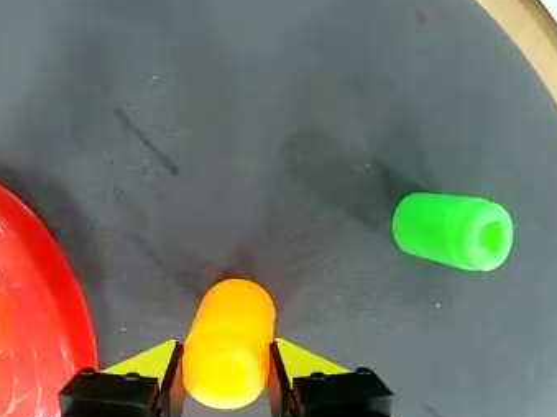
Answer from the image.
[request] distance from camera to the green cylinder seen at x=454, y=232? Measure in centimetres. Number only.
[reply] 10
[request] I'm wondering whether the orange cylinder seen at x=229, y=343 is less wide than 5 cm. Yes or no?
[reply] Yes
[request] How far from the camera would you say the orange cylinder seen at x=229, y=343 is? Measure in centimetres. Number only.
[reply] 9
